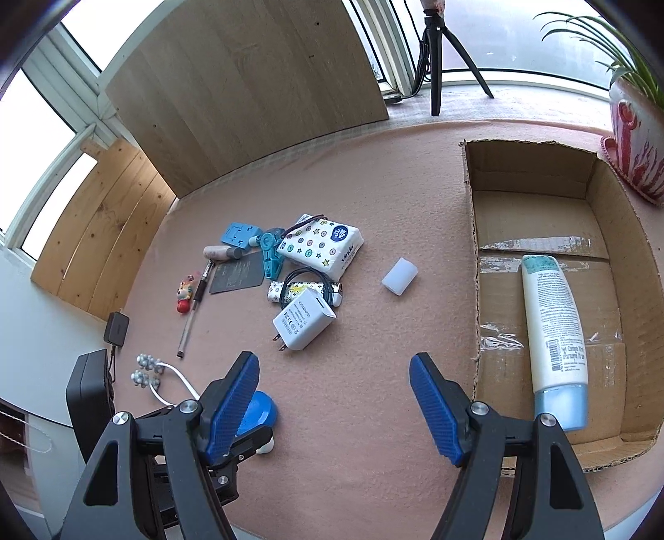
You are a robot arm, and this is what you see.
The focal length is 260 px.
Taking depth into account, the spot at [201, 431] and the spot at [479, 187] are twenty-nine centimetres apart.
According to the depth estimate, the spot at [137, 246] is forty-nine centimetres from the camera.
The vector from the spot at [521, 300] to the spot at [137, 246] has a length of seventy-two centimetres.
